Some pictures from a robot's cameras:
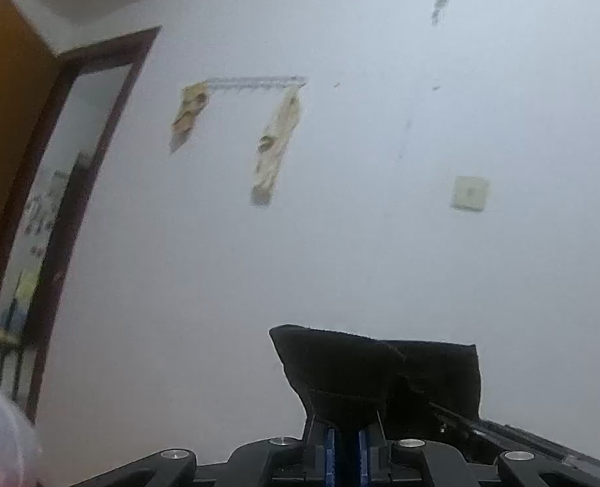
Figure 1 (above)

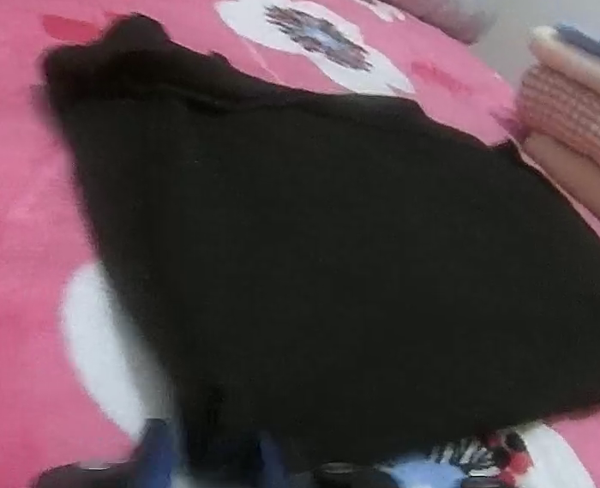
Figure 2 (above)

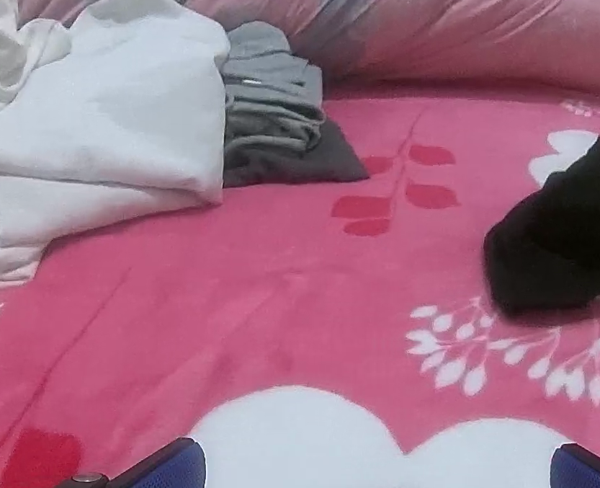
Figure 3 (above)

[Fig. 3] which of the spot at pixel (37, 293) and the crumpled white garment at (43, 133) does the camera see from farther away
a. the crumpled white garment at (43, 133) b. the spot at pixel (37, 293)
a
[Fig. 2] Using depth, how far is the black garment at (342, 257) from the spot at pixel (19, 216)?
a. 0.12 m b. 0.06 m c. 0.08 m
a
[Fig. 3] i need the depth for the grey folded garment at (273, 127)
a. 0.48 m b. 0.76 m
a
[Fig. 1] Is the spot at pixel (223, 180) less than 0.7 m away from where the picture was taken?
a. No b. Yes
a
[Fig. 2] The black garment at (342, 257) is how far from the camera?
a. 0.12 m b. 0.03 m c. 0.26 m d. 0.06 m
c
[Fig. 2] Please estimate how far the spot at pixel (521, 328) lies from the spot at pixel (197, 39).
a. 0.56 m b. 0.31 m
b
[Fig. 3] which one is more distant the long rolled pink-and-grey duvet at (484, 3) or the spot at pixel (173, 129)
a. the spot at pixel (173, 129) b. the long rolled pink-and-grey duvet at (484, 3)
b
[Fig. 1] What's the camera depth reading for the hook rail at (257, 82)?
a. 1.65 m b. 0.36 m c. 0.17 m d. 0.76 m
a
